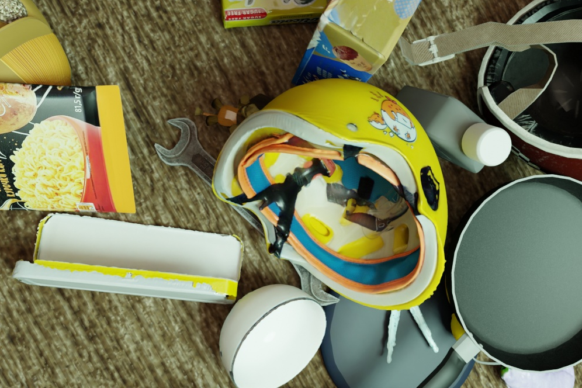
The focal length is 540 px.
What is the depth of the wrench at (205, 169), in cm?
59.5
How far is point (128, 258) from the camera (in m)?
0.502
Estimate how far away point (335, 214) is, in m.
0.464
